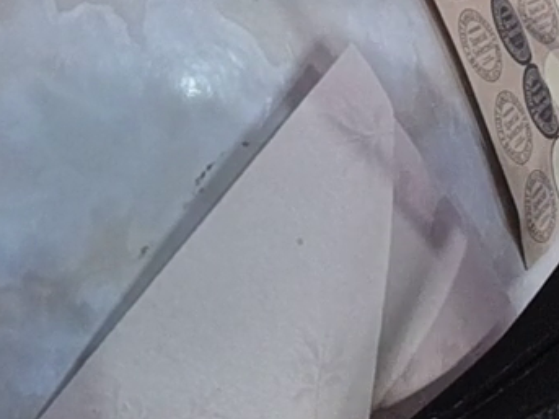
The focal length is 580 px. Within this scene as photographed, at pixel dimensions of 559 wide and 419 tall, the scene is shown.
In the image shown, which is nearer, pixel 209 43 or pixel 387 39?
pixel 209 43

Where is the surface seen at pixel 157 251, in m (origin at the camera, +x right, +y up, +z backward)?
(-0.022, -0.007, -0.100)

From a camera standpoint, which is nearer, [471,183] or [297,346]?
[297,346]

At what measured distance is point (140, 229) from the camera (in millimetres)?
99

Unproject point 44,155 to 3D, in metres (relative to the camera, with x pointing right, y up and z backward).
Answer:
(-0.039, 0.009, -0.090)

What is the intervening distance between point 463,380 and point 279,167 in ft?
0.18

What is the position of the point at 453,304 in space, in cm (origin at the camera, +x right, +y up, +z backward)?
(4.8, -2.5, -15.0)

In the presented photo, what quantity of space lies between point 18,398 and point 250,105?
0.07 metres

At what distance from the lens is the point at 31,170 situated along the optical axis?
88mm

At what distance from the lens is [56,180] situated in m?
0.09

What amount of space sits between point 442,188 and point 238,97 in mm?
67

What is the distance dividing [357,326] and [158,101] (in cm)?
6.5

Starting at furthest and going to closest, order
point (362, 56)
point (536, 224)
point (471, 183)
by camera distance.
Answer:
point (536, 224) → point (471, 183) → point (362, 56)

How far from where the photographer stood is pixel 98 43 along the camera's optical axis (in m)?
0.10

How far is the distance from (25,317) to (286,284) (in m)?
0.05

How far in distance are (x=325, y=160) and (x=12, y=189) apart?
2.66 inches

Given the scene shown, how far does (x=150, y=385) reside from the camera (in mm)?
96

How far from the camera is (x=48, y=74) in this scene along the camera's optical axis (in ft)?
0.30

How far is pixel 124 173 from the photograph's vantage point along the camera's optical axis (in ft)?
0.32

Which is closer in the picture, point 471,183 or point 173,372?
point 173,372

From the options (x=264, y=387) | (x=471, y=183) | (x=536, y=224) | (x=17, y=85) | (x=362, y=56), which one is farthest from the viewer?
(x=536, y=224)

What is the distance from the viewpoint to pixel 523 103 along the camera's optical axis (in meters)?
0.19

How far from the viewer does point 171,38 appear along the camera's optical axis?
108mm
